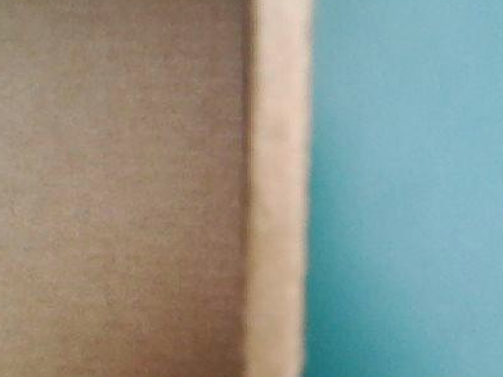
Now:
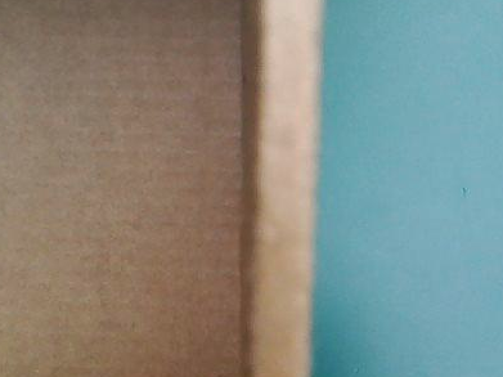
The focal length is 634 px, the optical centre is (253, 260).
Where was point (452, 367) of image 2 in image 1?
out of view
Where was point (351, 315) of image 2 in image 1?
[344, 361]
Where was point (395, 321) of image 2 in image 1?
[410, 373]
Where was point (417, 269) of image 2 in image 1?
[448, 296]
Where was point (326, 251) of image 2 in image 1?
[310, 258]
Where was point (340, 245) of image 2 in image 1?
[333, 250]
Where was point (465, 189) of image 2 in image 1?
out of view
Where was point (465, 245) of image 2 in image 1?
out of view
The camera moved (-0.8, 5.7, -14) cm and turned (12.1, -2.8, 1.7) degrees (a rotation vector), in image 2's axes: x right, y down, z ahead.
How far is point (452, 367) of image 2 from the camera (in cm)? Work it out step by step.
Same point in image 1: out of view, so can't triangulate
Depth: about 35.5 cm
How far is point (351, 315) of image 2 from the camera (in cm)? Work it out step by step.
Same point in image 1: (344, 361)
Lens distortion: small
Corrected for the turn = (344, 361) rotated by (-12.1, 2.8, -1.7) degrees = (388, 503)
Disparity in y = 503 - 315 = 188 px
Pixels from centre = 503 - 260 = 243 px
Depth = (focal length * move down - pixels from centre * move ahead) / disparity = (634 * 5.7 - 243 * (-14)) / 188 = (3613.8 - (-3402)) / 188 = 7015.8 / 188 = 37.3 cm
